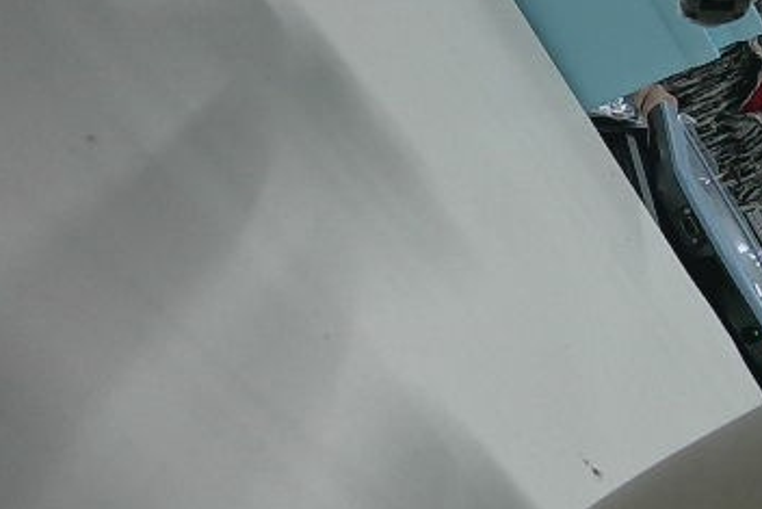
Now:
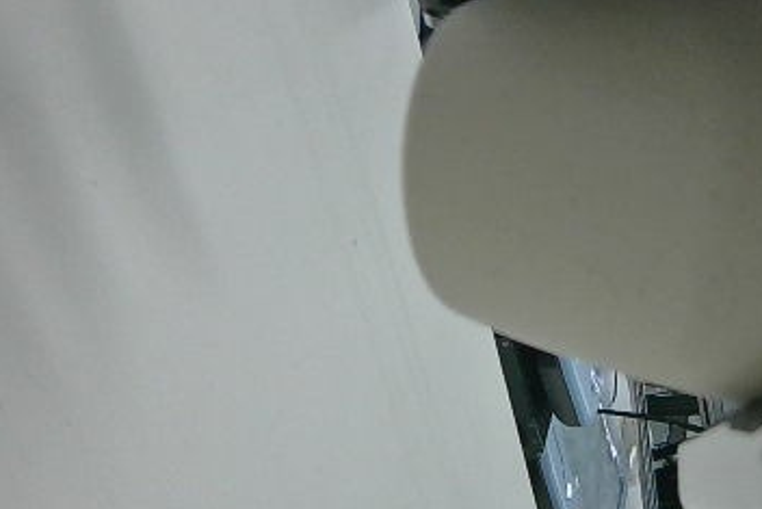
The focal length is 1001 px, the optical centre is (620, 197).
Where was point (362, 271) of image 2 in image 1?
hidden
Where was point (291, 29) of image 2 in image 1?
[646, 310]
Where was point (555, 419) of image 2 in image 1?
out of view
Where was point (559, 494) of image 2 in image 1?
out of view
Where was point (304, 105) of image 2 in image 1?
[675, 361]
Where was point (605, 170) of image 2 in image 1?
out of view
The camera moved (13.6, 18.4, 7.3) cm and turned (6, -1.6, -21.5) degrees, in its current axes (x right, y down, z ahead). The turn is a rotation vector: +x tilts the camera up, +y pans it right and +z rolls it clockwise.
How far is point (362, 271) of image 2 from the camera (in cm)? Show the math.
Same point in image 1: hidden, so can't triangulate
Depth: about 46.8 cm
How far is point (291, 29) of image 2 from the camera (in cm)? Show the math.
Same point in image 1: (646, 310)
Lens distortion: small
Without the rotation = (646, 310) rotated by (-6, 1.6, 21.5) degrees = (610, 422)
Shift in y = 422 - 29 = 393 px
Pixels from centre = 422 - 197 = 225 px
Depth = (focal length * move down - pixels from centre * move ahead) / shift = (1001 * 18.4 - 225 * 7.3) / 393 = (18418.4 - 1642.5) / 393 = 16775.9 / 393 = 42.7 cm
